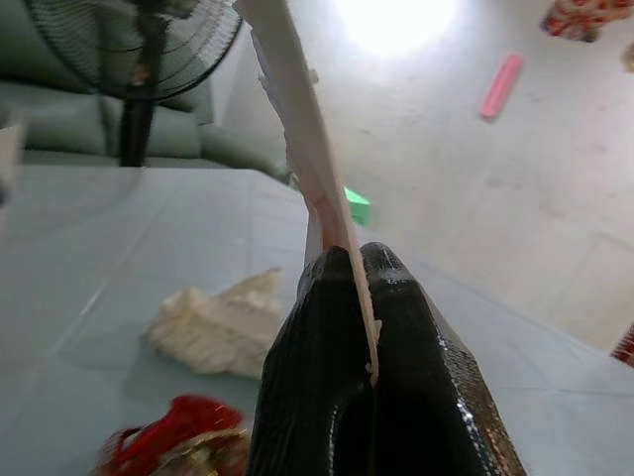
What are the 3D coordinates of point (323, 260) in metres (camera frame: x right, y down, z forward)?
(0.001, 0.005, 0.072)

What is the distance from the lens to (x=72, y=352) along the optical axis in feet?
0.781

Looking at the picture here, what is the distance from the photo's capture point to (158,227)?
17.40 inches

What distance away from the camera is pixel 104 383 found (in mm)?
226

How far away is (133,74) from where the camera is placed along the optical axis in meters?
0.796

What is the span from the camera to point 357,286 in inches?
2.55

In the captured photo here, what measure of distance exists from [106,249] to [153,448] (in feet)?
0.811

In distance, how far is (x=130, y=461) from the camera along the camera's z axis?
0.512 ft

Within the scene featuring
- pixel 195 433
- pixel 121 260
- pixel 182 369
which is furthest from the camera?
pixel 121 260

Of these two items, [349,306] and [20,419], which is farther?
[20,419]

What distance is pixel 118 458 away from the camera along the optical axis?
157mm

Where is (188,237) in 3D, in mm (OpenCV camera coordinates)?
(-142, 4, 446)

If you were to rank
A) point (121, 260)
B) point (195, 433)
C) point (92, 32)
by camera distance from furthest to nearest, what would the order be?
point (92, 32), point (121, 260), point (195, 433)

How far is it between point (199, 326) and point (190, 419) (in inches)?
2.80

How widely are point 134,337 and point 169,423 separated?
112mm

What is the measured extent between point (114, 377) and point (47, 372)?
1.33 inches

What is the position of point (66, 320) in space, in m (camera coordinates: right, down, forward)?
(-0.163, 0.057, 0.261)

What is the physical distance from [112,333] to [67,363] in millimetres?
37

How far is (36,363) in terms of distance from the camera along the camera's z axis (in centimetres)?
22.3

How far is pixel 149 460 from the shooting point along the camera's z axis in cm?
15.9

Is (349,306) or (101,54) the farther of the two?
(101,54)

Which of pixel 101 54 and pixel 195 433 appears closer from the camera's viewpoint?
pixel 195 433

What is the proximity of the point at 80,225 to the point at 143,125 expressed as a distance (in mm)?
519
